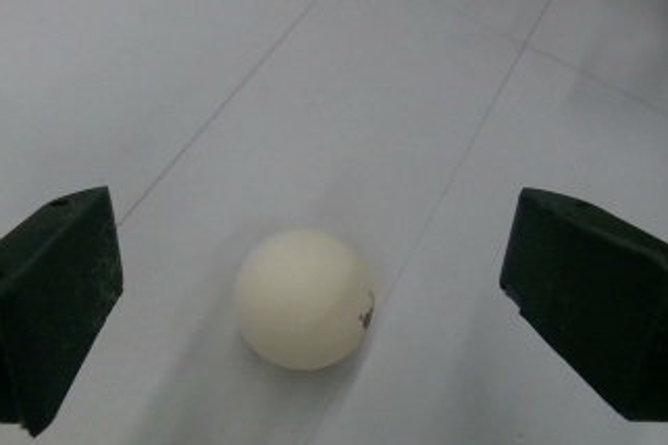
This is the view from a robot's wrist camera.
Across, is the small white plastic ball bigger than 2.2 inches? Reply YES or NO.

NO

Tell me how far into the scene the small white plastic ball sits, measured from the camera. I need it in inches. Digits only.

4.5

